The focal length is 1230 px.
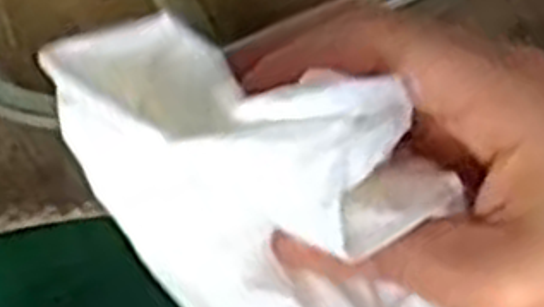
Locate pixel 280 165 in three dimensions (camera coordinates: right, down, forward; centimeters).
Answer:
(0.2, 0.2, 24.4)

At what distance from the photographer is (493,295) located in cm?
26.0

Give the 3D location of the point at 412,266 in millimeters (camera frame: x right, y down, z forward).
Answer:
(30, 25, 265)

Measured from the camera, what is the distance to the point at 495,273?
260 mm

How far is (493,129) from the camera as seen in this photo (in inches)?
10.13

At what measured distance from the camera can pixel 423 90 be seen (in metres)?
0.256

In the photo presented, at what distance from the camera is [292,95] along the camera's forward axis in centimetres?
24.4

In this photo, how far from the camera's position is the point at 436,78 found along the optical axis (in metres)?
0.254

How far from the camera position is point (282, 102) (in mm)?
243

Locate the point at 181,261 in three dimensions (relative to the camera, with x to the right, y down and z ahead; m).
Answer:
(-0.020, 0.024, 0.273)

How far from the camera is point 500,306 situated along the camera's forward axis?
0.852 feet

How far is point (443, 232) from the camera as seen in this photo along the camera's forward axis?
0.865 ft
